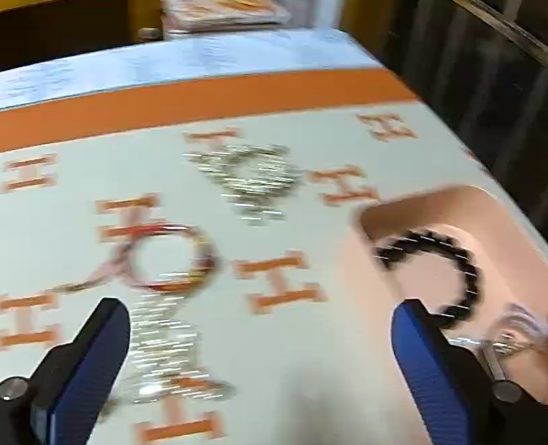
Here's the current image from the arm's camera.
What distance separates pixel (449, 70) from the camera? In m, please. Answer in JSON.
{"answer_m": 0.757}
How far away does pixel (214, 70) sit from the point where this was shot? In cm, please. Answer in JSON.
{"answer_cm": 45.4}
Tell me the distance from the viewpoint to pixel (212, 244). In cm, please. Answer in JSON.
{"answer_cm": 29.4}
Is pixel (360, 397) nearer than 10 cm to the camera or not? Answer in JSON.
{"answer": false}
